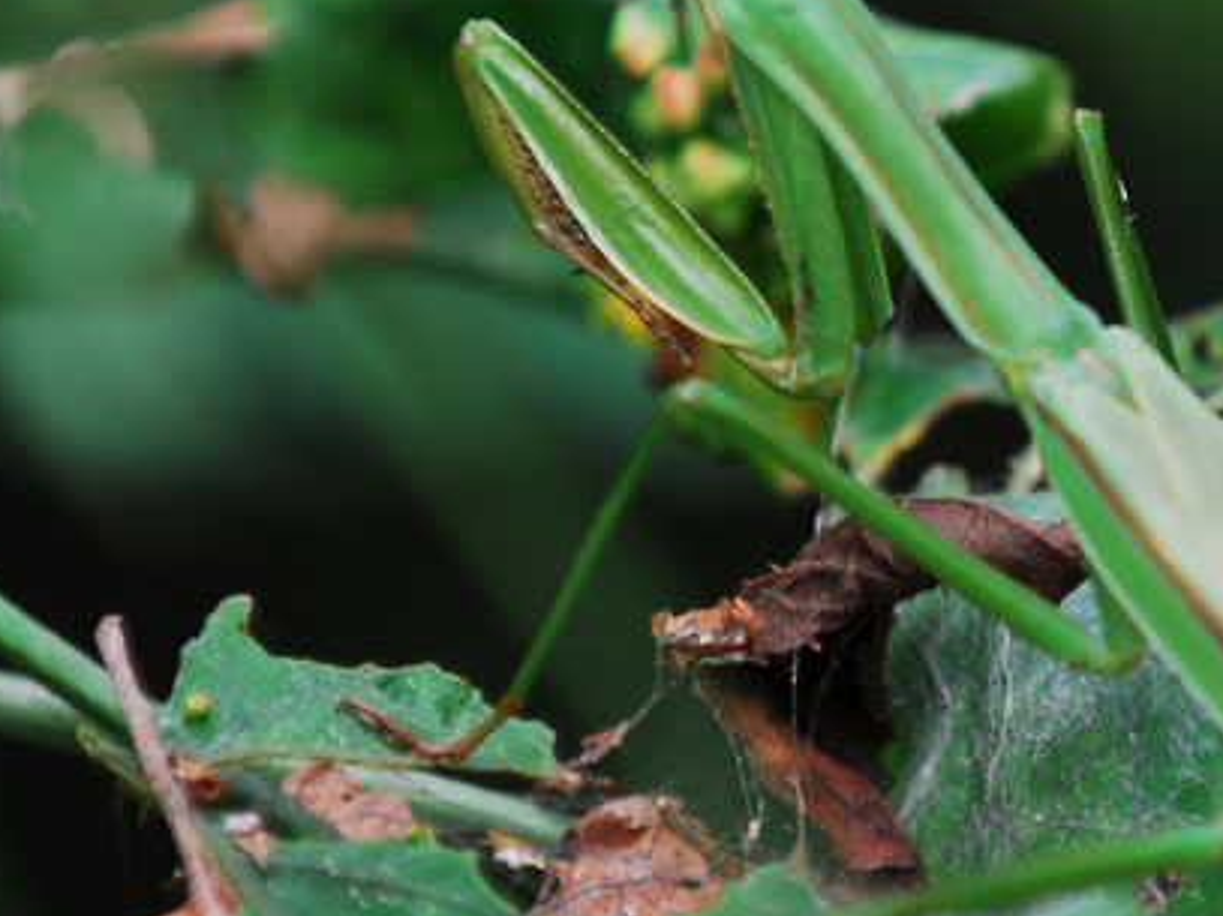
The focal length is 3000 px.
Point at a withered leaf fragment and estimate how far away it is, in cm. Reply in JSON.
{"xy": [863, 584], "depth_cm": 13.3}
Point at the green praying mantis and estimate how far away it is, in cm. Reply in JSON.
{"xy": [1200, 566], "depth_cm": 12.6}
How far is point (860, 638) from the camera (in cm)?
13.4
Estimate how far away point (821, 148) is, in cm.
14.6
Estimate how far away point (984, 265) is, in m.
0.141
